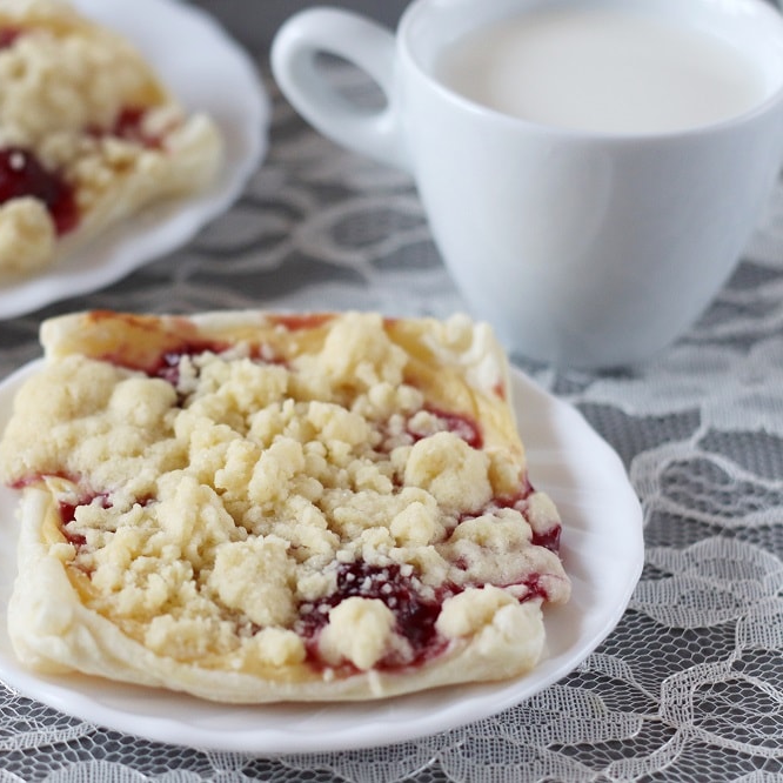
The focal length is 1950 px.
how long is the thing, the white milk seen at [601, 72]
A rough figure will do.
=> 8 centimetres.
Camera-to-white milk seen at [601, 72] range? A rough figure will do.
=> 47 centimetres.
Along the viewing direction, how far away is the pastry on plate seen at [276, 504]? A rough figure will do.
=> 40 centimetres.
